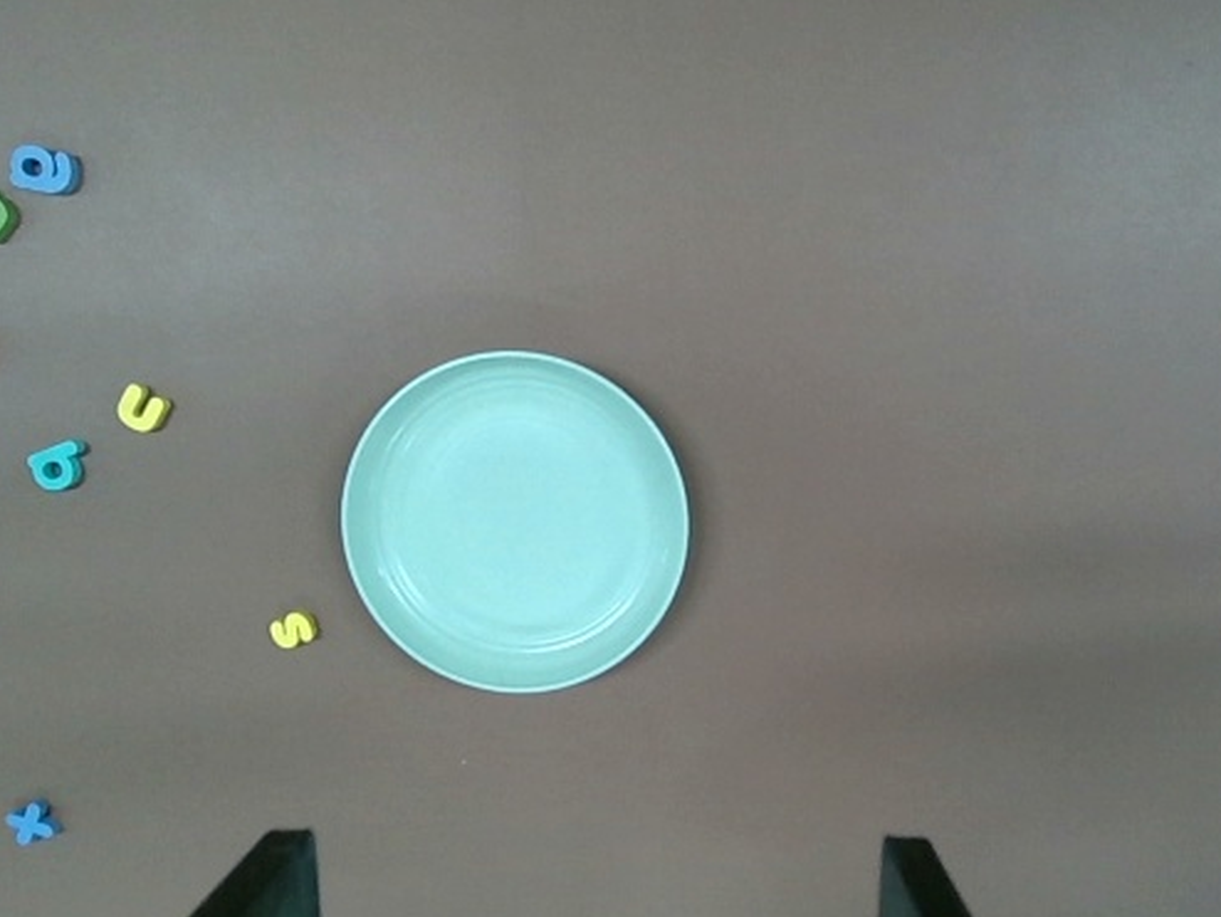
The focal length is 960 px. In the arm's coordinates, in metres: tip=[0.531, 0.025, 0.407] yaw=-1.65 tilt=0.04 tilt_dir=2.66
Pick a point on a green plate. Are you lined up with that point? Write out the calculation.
Green plate: pixel (515, 522)
Spot straight below the gripper: (655, 512)
Offset right in the image ≈ -0.083 m
Offset up in the image ≈ -0.008 m
Image right, in the arm's axes = (cos(yaw), sin(yaw)) = (cos(-1.65), sin(-1.65)) = (-0.079, -0.997)
Image up, in the arm's axes = (-sin(yaw), cos(yaw)) = (0.997, -0.079)
Move = offset right × image right + offset up × image up = -0.083 × (-0.079, -0.997) + (-0.008) × (0.997, -0.079) = (-0.001, 0.083) m
New position = tip + move = (0.531, 0.025) + (-0.001, 0.083) = (0.530, 0.108) m
Distance to move = √((-0.001)² + 0.083²) = 0.083 m
Lined up (within 0.02 m)? 0.083 ≥ 0.02, so no
